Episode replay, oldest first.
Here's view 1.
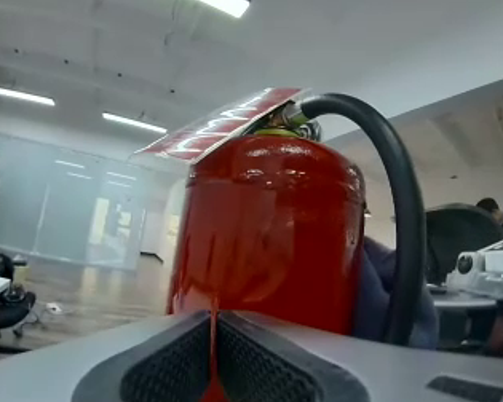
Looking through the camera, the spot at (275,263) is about 13 centimetres away.
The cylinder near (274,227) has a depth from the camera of 13 centimetres.
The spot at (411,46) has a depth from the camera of 177 centimetres.
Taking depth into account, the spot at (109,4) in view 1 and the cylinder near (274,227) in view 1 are 390 centimetres apart.
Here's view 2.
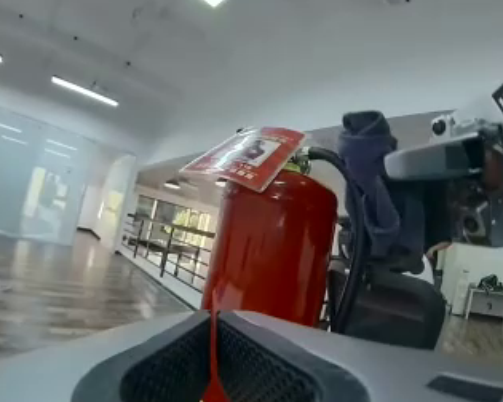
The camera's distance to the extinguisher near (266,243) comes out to 23 centimetres.
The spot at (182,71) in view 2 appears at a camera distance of 405 centimetres.
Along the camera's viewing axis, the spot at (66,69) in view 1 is 347 centimetres out.
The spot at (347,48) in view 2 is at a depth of 228 centimetres.
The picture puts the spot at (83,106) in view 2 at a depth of 428 centimetres.
